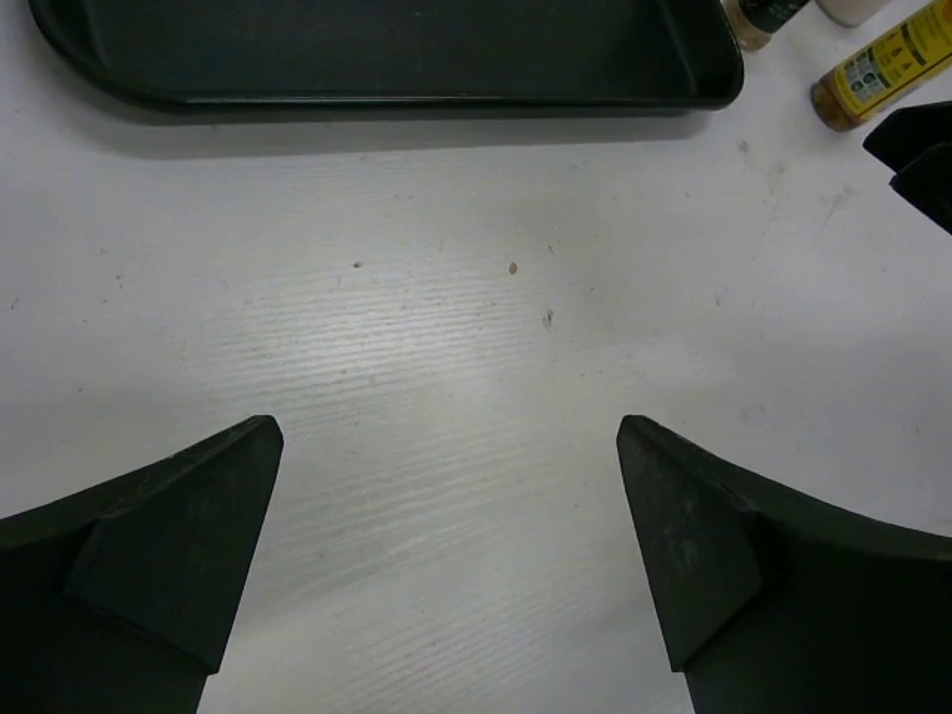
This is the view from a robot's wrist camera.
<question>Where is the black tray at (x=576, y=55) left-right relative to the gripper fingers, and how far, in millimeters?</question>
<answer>Should be 64 mm to the right.</answer>
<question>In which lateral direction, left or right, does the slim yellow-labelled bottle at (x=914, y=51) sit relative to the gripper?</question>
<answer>I'd say right.</answer>
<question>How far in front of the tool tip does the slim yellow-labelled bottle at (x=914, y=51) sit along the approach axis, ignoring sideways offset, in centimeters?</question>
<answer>The slim yellow-labelled bottle at (x=914, y=51): 29.4 cm.</answer>
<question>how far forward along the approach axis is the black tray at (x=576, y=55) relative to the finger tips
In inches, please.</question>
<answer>9.6 in more.</answer>
